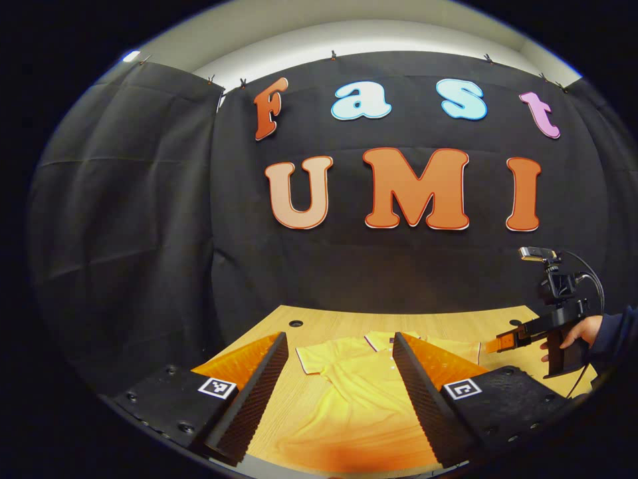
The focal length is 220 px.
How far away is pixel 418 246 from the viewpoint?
708mm

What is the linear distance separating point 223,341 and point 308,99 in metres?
1.355

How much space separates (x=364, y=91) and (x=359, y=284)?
915 millimetres

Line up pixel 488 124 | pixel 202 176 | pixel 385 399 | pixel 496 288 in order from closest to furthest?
pixel 385 399 < pixel 488 124 < pixel 496 288 < pixel 202 176

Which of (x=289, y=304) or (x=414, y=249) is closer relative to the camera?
(x=414, y=249)

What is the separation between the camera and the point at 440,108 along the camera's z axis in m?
0.563

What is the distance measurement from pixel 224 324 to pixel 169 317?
29.6cm

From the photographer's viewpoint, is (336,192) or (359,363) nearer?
(359,363)

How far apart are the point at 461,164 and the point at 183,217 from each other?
110.1 centimetres

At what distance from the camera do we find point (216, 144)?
865 millimetres

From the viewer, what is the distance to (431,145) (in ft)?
2.006

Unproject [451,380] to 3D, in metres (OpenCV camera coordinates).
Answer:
(0.064, 0.082, 0.068)

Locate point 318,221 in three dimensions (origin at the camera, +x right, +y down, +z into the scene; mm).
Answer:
(-2, -79, 839)

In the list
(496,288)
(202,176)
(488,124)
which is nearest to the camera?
(488,124)

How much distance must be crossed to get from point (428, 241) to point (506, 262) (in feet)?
1.110

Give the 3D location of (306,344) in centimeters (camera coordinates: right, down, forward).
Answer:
(-4.9, 39.3, 62.3)

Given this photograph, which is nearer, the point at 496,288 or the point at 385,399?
the point at 385,399

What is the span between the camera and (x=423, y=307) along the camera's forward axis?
730 millimetres

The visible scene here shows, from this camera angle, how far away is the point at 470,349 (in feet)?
1.405

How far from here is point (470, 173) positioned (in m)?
0.570

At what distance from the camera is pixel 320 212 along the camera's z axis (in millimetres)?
830

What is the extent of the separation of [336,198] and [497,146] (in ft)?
2.231

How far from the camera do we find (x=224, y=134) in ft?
2.888
